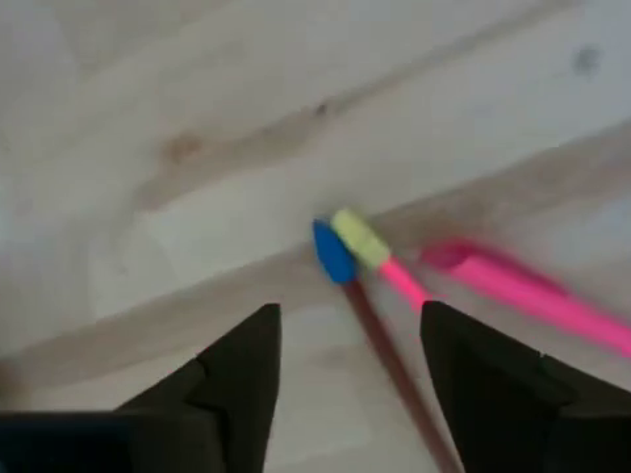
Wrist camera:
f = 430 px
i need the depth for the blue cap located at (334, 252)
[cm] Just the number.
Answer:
16.5
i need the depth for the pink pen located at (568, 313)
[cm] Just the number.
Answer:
15.2
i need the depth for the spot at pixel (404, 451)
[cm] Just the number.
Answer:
18.0
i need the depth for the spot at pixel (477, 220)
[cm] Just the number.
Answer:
15.7
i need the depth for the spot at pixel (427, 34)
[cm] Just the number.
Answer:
14.6
